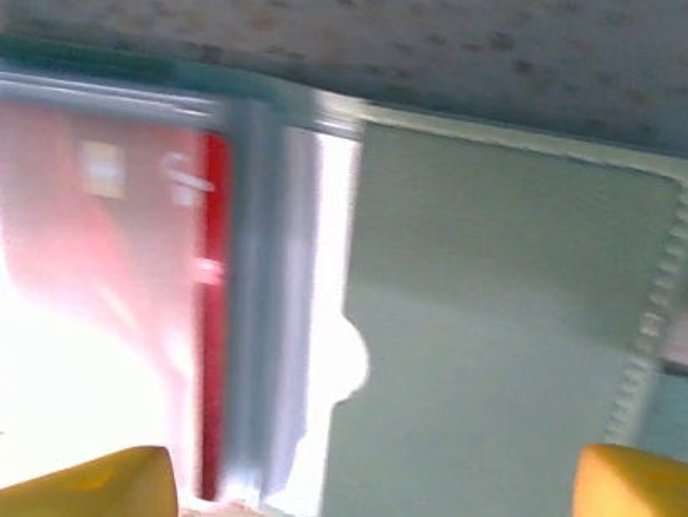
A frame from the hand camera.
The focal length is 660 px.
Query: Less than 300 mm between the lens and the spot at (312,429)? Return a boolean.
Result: True
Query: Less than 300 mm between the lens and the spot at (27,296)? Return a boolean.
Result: True
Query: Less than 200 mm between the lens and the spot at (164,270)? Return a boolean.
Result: True
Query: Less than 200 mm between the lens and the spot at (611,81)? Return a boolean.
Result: True
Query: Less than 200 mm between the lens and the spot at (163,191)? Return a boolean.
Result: True
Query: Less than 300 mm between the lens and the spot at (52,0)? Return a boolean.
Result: True
